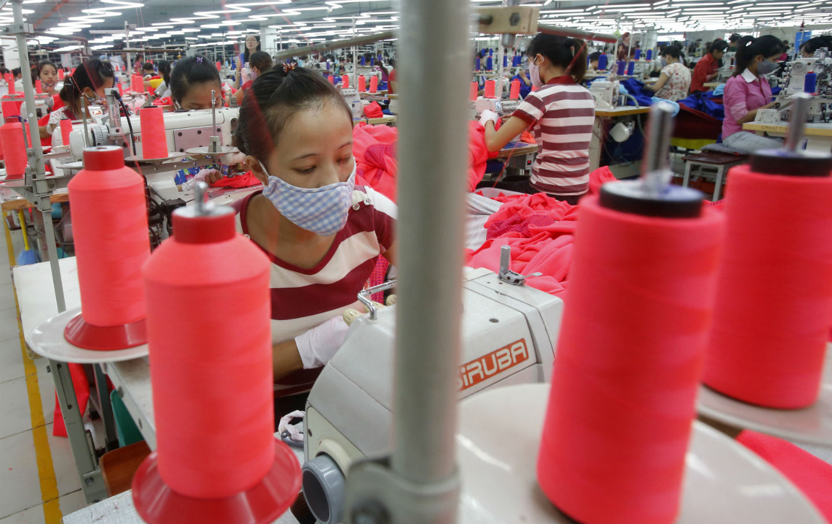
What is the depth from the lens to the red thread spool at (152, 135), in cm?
252.1
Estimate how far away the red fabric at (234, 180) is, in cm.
299.8
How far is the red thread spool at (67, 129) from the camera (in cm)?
327.1
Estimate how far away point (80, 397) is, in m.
2.05
